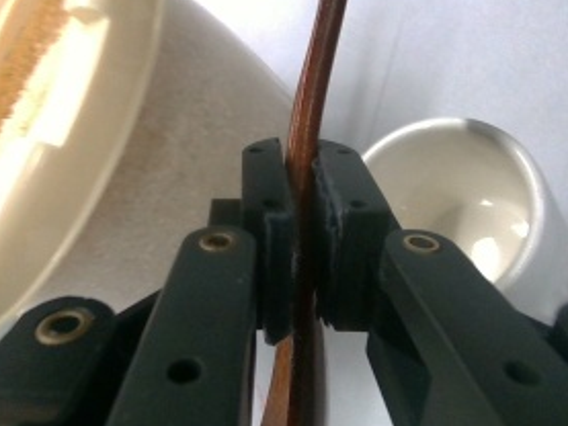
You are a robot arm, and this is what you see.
the spot at pixel (292, 54)/the spot at pixel (468, 168) farther from lens:
spot at pixel (292, 54)
cup visible:
Y
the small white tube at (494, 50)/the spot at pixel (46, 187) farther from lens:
Not in view
the spot at pixel (212, 31) to the spot at pixel (160, 367) straight line (m):
0.172
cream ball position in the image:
Not in the image
